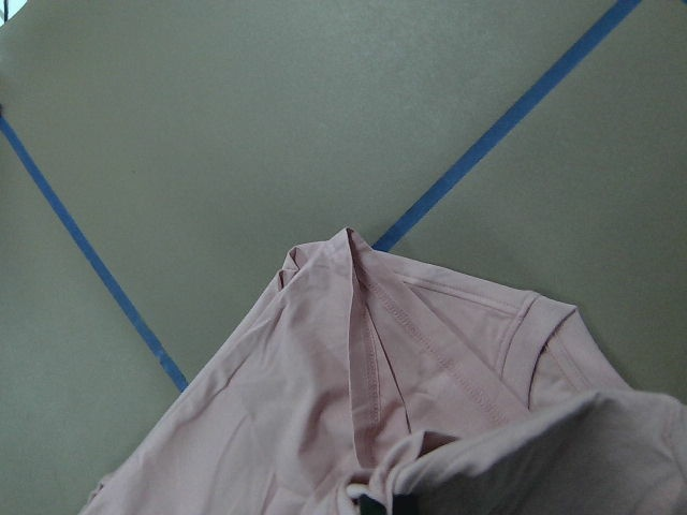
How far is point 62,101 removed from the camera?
416 millimetres

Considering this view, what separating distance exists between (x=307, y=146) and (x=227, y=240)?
0.088 m

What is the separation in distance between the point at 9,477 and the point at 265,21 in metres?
0.411

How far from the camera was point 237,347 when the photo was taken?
13.42 inches

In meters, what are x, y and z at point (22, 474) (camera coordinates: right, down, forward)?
(-0.260, 0.176, 0.397)

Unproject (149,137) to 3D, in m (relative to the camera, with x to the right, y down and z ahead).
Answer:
(-0.151, -0.091, 0.383)

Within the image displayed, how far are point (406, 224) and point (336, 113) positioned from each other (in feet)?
0.288

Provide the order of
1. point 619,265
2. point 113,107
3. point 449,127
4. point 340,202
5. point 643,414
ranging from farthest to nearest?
point 113,107
point 340,202
point 449,127
point 619,265
point 643,414

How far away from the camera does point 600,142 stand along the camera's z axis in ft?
0.910

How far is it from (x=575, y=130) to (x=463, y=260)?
0.318ft

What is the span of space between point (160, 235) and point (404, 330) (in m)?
0.197

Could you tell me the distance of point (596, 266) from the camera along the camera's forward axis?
27.3 centimetres

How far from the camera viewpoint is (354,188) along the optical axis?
1.058 ft

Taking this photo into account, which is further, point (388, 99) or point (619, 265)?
point (388, 99)

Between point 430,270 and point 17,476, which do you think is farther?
point 17,476

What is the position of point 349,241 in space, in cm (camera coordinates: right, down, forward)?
(0.3, -0.9, 31.8)

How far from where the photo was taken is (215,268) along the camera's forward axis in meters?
0.354

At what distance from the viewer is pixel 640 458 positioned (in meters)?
0.225

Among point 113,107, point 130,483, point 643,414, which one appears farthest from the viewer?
point 113,107

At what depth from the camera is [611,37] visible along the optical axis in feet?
0.919

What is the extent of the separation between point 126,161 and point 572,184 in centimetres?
32.1

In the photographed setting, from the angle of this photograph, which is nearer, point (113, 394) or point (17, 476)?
point (113, 394)

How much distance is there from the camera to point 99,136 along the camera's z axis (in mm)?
400
